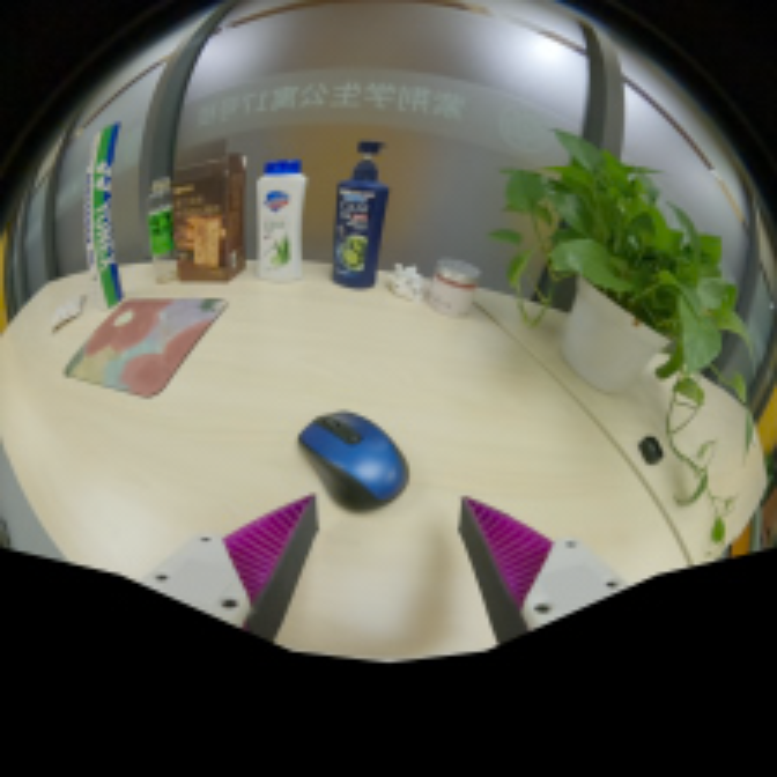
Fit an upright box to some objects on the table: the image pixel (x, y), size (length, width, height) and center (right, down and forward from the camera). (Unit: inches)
blue computer mouse: [352, 456], [3.2, 2.1, 1.4], [-1.1, 2.2, 8.7] in

